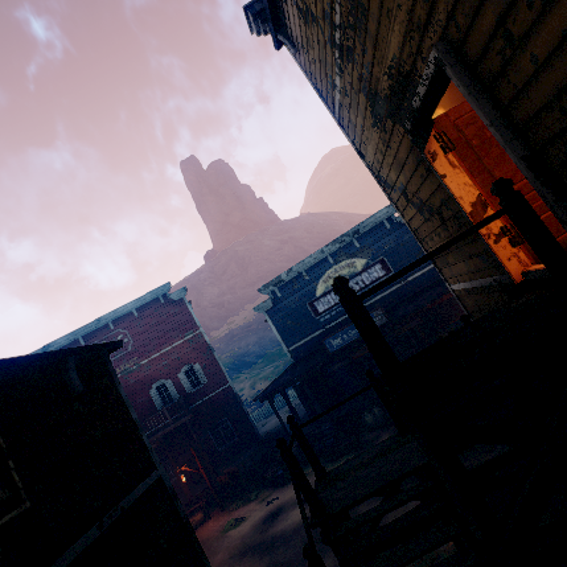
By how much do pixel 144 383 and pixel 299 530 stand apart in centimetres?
1552

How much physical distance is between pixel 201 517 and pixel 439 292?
16072 mm

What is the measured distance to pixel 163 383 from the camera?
27.5 m

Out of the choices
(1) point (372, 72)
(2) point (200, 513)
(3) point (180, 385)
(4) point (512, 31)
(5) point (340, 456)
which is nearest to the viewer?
(4) point (512, 31)

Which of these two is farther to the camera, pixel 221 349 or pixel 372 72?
pixel 221 349

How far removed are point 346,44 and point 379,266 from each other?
18.1 metres

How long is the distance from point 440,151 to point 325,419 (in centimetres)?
1930

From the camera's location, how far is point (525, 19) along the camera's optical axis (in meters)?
2.71

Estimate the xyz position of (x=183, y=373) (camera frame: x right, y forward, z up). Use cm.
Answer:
(-656, 2757, -580)

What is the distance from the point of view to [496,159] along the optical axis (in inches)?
204

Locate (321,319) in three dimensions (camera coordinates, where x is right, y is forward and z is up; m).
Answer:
(2.12, 24.17, -1.99)

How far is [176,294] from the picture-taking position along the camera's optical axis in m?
28.4

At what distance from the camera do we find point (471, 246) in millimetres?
5981

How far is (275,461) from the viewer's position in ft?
72.4

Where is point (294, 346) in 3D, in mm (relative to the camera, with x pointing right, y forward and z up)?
(559, 24641, -3625)

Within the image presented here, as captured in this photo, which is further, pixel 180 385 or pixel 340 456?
pixel 180 385

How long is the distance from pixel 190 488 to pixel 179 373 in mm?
6741

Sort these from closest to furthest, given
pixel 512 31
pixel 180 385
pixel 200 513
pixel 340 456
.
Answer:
pixel 512 31 → pixel 340 456 → pixel 200 513 → pixel 180 385

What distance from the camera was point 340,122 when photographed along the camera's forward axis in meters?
8.45

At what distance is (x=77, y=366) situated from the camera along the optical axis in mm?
6074

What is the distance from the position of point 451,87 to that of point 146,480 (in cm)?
881

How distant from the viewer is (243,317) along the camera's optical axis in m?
75.0

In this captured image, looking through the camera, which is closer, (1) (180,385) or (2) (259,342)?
(1) (180,385)
